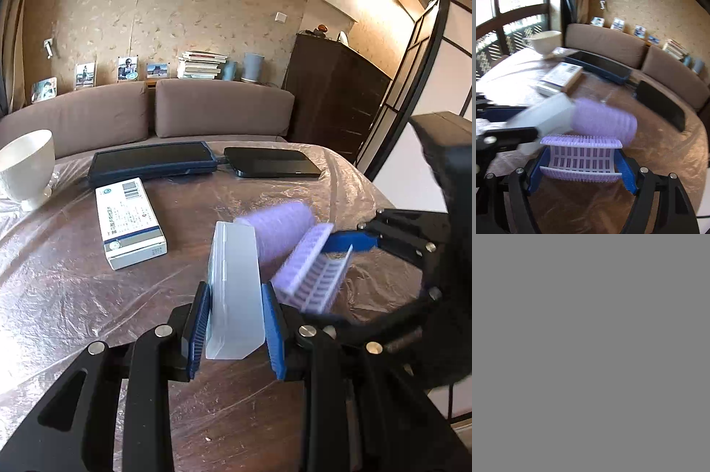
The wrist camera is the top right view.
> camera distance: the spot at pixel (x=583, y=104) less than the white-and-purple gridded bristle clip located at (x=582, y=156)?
no
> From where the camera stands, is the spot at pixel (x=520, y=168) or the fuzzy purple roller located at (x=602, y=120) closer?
spot at pixel (x=520, y=168)
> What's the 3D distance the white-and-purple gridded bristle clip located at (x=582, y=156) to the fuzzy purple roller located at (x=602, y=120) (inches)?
1.8
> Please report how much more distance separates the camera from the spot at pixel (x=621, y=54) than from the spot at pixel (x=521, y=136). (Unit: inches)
39.3
